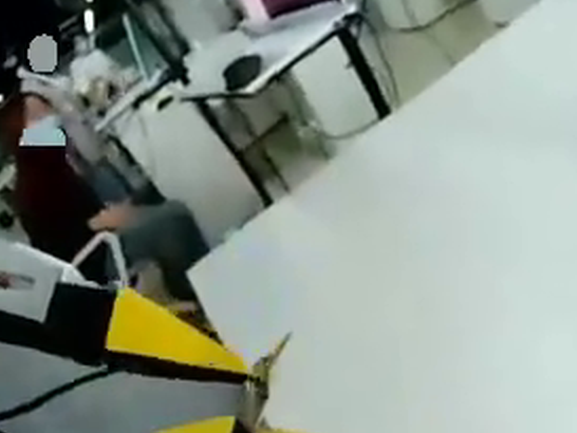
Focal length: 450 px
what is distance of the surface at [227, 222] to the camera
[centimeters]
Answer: 193.6 cm
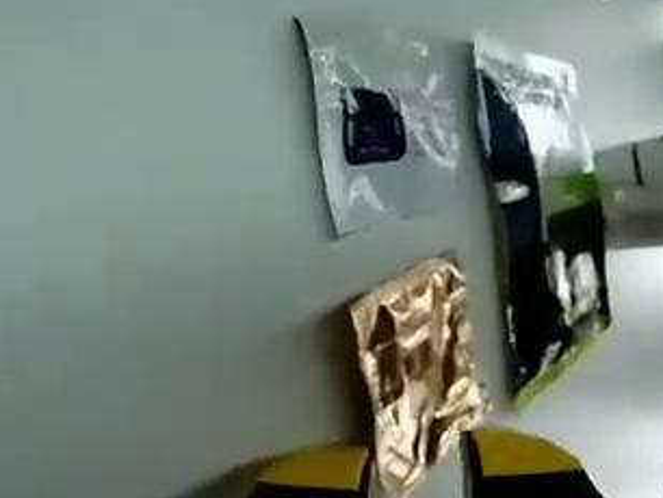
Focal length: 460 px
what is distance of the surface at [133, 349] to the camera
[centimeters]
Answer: 9.2 cm
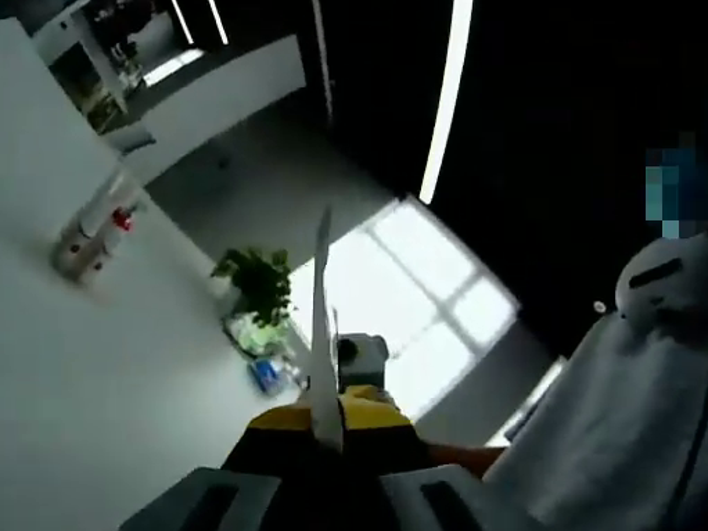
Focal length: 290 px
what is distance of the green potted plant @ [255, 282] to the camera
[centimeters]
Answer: 118.9 cm
